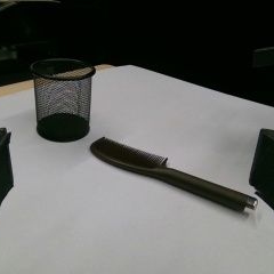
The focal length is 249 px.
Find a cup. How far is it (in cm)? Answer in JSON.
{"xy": [63, 99], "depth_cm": 33.0}
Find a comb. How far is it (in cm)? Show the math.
Pixel: (165, 171)
Opposite edges: (91, 144), (256, 205)
Span in the image = sqrt((256 - 91)^2 + (205 - 144)^2) = 176 px
Real span: about 21.7 cm
Distance = focal length * real span / span in the image = 249 * 21.7 / 176 = 30.7 cm
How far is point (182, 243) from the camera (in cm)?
23.5
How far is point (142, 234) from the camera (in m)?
0.240
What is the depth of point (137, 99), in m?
0.526
